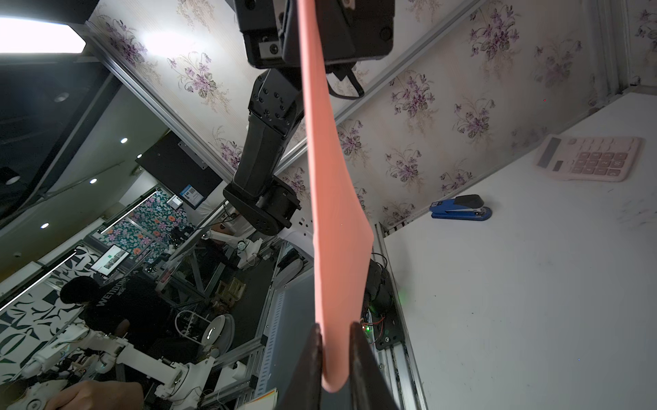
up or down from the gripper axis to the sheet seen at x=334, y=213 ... up
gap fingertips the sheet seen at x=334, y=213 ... 0.047 meters
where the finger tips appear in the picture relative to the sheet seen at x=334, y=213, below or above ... below
